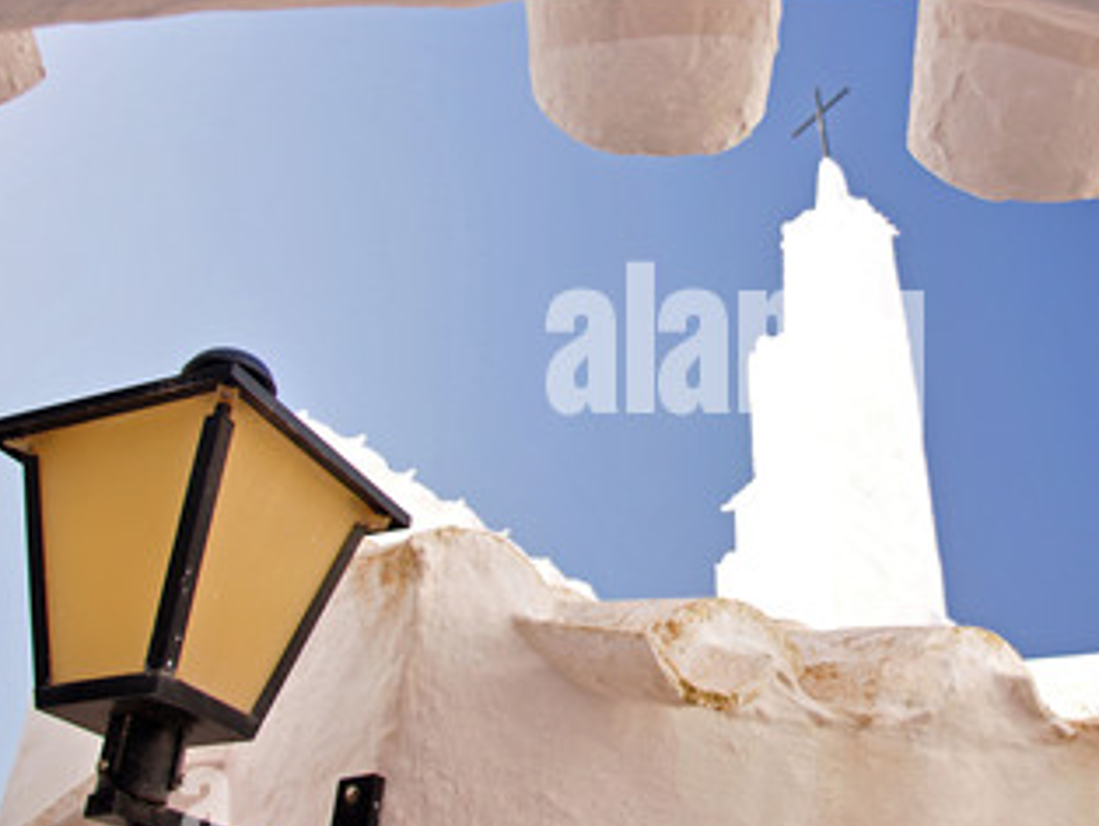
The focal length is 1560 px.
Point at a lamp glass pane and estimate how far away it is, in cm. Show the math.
Pixel: (264, 558)
Opposite edges: (222, 701), (295, 446)
Span in the image = √((295 − 222)² + (701 − 446)²) = 265 px
Real span ≈ 19.4 cm
Depth = focal length × real span ÷ span in the image = 1560 × 19.4 ÷ 265 = 114.2 cm
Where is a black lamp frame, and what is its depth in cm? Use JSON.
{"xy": [155, 687], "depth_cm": 102.9}
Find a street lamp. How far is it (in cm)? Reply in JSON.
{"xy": [183, 589], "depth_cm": 105.4}
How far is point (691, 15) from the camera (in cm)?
134.1
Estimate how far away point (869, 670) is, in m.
1.595
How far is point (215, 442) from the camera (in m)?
1.083
